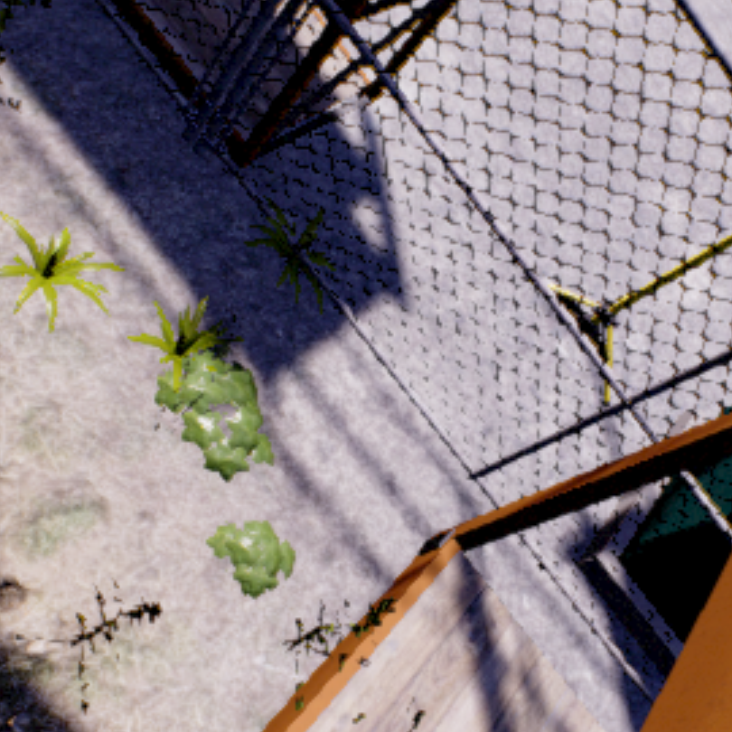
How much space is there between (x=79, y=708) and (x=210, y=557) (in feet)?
2.36

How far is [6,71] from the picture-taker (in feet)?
12.5

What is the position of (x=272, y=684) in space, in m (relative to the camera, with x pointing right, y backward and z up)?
(-0.36, -3.34, -1.25)

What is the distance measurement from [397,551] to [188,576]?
981 millimetres

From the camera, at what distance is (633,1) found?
7.12 m

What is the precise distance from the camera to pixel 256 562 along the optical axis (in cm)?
330

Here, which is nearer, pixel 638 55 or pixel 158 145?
pixel 158 145

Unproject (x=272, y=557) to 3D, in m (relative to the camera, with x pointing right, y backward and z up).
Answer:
(-0.35, -3.33, -0.75)

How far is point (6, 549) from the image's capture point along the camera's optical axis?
3.06 meters

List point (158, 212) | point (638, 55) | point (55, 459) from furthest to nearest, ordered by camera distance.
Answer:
point (638, 55) → point (158, 212) → point (55, 459)

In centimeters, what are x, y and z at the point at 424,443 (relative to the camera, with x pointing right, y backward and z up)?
(29, -420, -39)

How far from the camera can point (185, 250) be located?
155 inches

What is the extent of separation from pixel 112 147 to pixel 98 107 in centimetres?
20

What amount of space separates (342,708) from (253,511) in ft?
2.87

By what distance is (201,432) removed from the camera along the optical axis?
11.4 feet

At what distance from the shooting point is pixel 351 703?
127 inches

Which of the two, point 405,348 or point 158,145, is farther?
point 405,348

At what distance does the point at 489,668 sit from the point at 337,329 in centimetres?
171

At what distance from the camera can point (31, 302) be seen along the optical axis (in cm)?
347

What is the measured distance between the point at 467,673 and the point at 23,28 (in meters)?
3.36

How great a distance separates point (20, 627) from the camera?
2975mm

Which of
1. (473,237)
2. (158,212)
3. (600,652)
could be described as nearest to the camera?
(158,212)
